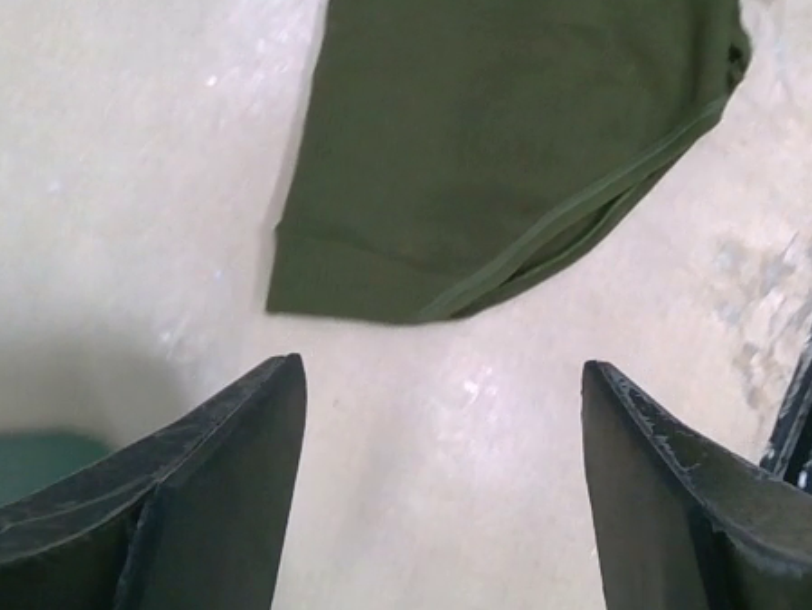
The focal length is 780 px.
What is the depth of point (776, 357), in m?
0.337
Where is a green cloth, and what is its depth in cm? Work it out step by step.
Pixel: (530, 67)
Endpoints: (319, 61), (746, 66)
Apparent size = sqrt((746 - 319)^2 + (66 - 61)^2) = 427 px
Real size ≈ 16.1 cm
Depth = focal length * real size / apparent size = 780 * 16.1 / 427 = 29.4 cm
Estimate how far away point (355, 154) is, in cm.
27.5
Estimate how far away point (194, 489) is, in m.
0.089
